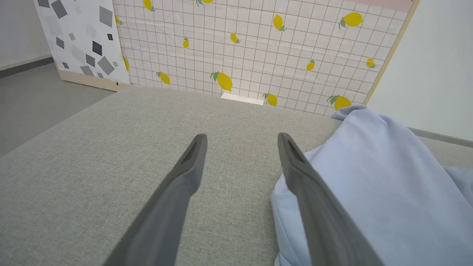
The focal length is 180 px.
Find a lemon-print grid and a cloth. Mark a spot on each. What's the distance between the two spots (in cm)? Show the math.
Lemon-print grid: at (273, 73), depth ≈ 85.9 cm
Cloth: at (404, 197), depth ≈ 21.7 cm
Gap across the image ≈ 34.6 cm
Depth gap = 85.9 - 21.7 = 64.2 cm
Total distance = √(gap across the image² + depth gap²) = √(34.6² + 64.2²) = 72.9 cm
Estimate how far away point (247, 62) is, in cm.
85.9
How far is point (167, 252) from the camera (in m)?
0.059
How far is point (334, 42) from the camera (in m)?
0.736
